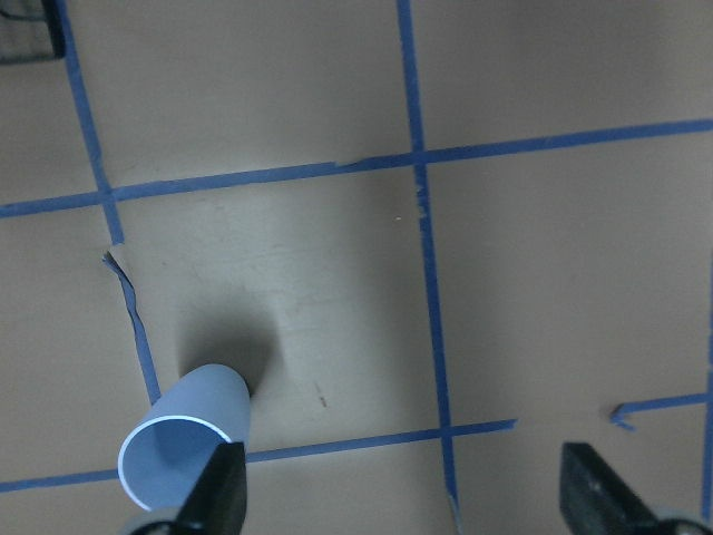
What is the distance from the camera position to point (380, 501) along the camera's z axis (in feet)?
1.404

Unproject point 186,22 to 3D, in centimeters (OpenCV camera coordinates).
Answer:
(-10.8, -15.5, 32.4)

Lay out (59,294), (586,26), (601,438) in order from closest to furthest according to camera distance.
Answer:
(586,26) → (59,294) → (601,438)

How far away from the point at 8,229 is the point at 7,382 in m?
0.121

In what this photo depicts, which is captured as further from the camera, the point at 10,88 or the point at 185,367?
the point at 185,367

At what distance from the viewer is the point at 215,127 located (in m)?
0.341

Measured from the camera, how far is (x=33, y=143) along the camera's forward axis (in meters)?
0.341

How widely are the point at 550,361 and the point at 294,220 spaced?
0.222 m

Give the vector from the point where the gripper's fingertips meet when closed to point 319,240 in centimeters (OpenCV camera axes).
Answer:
(-4.1, -7.8, 20.4)

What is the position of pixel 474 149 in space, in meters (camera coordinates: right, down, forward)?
(0.078, -0.081, 0.350)

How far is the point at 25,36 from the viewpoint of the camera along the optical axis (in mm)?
322

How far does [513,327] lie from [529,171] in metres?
0.115

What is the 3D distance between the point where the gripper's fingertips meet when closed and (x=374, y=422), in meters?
0.255

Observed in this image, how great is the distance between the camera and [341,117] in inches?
13.46

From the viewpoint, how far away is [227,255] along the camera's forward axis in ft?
1.201

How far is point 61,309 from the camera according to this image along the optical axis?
0.374 meters

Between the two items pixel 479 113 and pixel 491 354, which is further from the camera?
pixel 491 354

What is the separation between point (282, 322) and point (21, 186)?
7.83 inches

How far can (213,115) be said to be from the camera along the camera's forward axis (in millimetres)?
339

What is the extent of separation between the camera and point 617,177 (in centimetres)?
35.8

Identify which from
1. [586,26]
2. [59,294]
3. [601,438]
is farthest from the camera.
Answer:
[601,438]

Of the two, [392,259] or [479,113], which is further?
[392,259]

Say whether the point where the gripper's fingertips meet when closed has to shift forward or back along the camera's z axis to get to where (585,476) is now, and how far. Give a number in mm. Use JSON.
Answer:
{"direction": "back", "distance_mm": 31}

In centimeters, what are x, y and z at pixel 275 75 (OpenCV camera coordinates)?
(-5.4, -12.5, 33.4)

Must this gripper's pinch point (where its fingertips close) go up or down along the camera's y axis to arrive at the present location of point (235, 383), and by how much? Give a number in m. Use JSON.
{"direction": "down", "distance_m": 0.026}

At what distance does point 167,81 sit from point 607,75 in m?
0.287

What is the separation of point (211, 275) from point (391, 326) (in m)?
0.136
